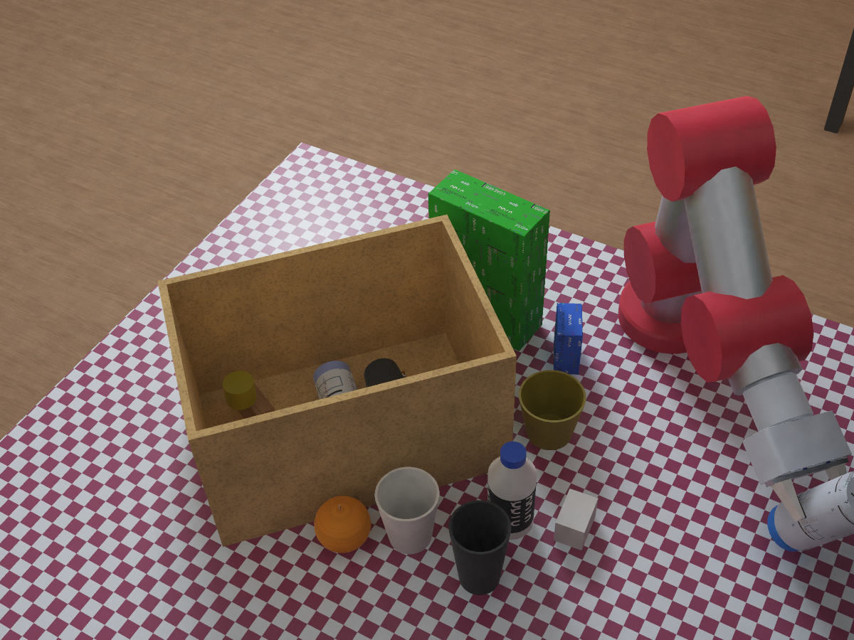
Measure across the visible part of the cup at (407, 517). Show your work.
Actual span ~ 10.6 cm
Opposite edges: (407, 467), (407, 553)
Span in pixels = 553 - 467 = 86 px
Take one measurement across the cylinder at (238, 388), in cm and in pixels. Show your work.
Actual span ~ 5.0 cm
Opposite edges: (236, 371), (242, 409)
Span in pixels = sqrt((242 - 236)**2 + (409 - 371)**2) = 38 px
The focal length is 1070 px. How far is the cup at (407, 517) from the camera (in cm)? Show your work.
Distance from the camera = focal length * actual span / span in pixels = 1070 * 10.6 / 86 = 131.9 cm
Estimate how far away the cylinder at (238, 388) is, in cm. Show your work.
Distance from the camera = focal length * actual span / span in pixels = 1070 * 5.0 / 38 = 140.8 cm
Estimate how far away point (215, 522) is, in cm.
128.1
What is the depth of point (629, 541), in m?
1.308
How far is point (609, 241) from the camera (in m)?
3.048
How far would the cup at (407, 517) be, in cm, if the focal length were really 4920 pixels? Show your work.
Distance from the camera = focal length * actual span / span in pixels = 4920 * 10.6 / 86 = 606.4 cm
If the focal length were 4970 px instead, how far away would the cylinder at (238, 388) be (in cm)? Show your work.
Distance from the camera = focal length * actual span / span in pixels = 4970 * 5.0 / 38 = 653.9 cm
